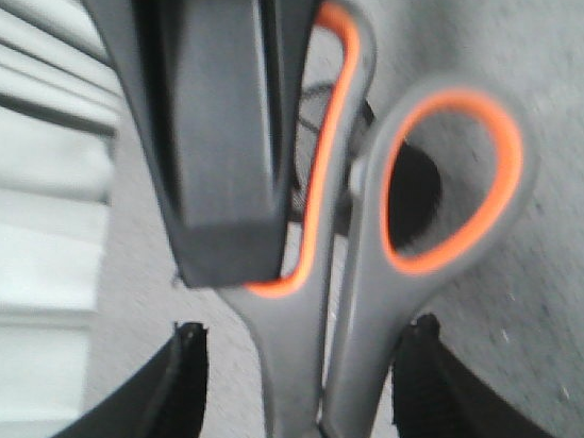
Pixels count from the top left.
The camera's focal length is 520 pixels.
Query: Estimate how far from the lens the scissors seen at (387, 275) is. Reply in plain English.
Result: The depth is 10.7 centimetres.
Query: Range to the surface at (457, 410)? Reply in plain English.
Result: It's about 7.9 centimetres away.
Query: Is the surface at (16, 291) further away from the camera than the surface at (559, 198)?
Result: Yes.
